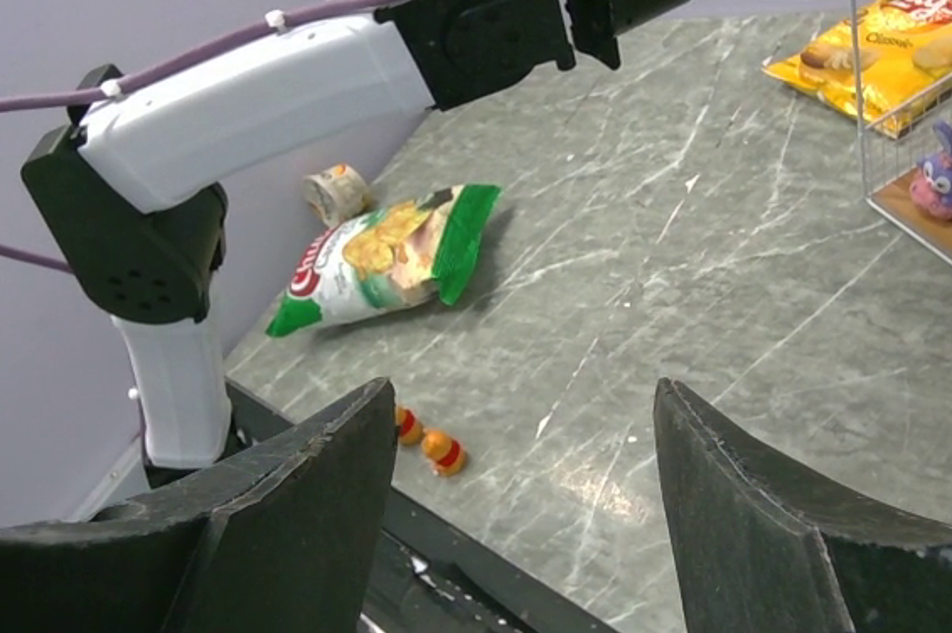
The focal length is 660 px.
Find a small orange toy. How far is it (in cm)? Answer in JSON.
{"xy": [442, 450], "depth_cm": 58.5}
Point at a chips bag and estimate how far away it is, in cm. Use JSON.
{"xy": [396, 256], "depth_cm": 69.8}
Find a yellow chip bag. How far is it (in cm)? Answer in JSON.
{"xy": [932, 22], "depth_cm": 64.2}
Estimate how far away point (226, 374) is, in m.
0.86
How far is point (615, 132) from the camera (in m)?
0.81
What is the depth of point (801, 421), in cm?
49.9
